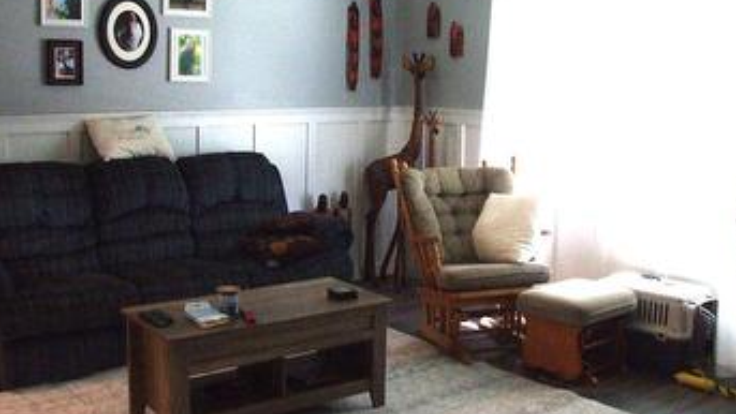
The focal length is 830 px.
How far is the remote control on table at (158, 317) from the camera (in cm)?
334.9
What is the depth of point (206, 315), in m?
3.324
